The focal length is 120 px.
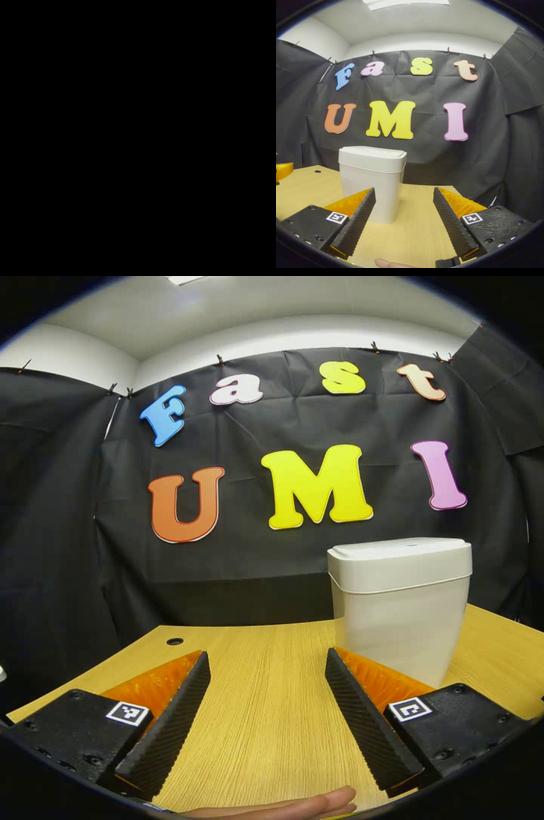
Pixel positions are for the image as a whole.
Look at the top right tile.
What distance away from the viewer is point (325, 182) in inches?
21.34

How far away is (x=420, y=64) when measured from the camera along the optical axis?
0.89m

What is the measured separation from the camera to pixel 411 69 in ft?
2.94

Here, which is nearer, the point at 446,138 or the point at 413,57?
the point at 446,138

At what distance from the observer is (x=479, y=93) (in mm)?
741

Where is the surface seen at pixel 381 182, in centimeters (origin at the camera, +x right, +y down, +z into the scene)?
(-7.6, 14.9, 29.1)

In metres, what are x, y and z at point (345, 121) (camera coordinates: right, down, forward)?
(-0.530, -0.125, 0.879)

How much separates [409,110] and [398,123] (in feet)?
0.43

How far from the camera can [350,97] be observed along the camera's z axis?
0.92 meters

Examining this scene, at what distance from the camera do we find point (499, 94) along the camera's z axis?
707 mm

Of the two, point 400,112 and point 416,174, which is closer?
point 416,174

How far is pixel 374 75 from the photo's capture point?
928 mm

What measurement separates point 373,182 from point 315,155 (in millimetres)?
981

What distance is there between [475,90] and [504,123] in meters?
0.36

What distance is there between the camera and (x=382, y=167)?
292mm

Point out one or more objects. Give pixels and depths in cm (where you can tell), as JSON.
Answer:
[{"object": "bin", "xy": [369, 184], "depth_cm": 29.2}, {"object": "desk", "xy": [413, 231]}]

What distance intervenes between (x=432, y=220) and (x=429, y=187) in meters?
0.39

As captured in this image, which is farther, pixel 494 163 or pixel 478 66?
pixel 478 66
